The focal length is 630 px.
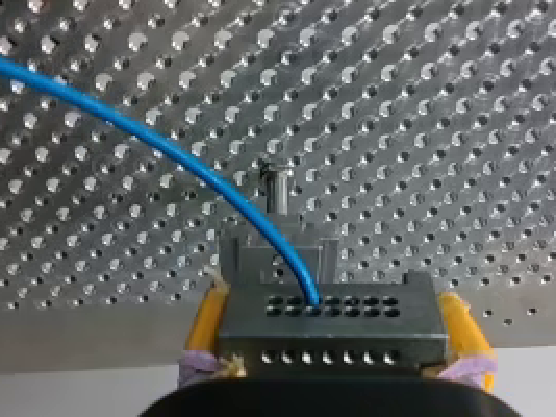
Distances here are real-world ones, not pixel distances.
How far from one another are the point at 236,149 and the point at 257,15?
2.93 inches

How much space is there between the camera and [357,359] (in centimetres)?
11.5

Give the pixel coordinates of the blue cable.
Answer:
(92, 107)

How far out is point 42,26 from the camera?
0.981 feet

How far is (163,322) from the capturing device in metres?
0.421

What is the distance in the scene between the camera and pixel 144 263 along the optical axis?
15.34 inches

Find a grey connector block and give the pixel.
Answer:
(334, 324)

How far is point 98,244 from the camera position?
38.0cm

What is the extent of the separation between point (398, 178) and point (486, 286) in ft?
0.362

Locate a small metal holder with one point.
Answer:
(255, 263)

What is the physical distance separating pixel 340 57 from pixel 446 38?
52 mm

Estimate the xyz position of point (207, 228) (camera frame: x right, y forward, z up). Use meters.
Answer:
(-0.041, 0.372, -0.012)

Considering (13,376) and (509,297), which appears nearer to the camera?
(509,297)

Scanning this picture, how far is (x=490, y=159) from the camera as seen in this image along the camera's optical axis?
343 mm

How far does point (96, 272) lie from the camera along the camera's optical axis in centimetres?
39.3

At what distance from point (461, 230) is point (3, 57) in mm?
262

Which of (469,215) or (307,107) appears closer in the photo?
(307,107)

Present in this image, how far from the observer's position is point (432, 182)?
13.86 inches

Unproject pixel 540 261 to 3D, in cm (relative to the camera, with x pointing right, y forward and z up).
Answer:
(16.7, 38.9, -3.4)
